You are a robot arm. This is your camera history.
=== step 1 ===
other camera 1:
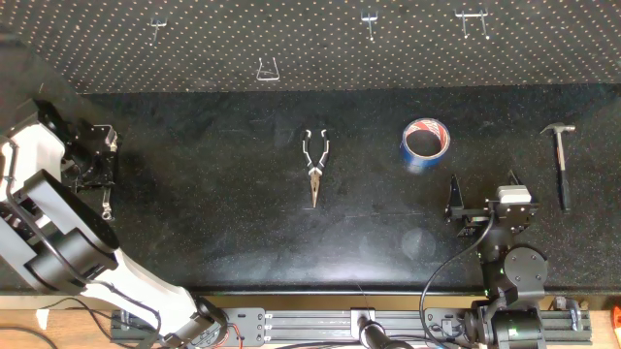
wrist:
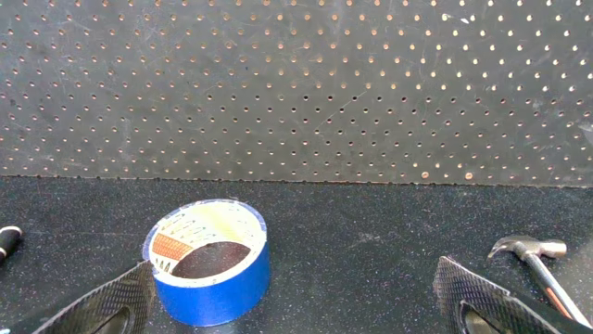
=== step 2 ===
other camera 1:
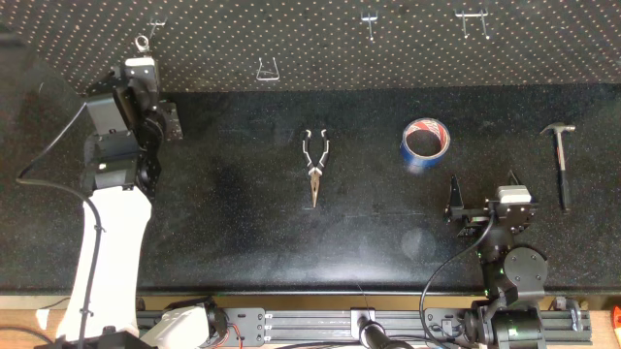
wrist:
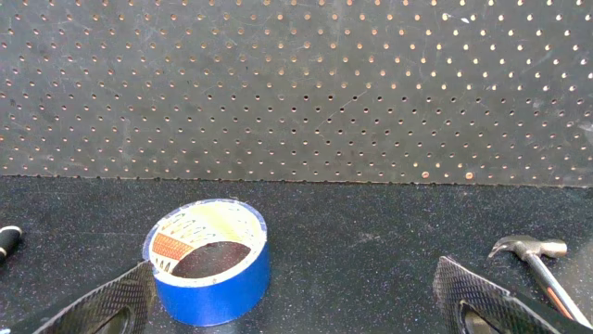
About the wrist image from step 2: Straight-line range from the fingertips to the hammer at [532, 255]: 0.26 meters.
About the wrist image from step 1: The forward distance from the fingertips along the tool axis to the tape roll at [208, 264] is 0.12 meters.
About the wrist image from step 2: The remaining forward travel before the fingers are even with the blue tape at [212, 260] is 0.13 meters.
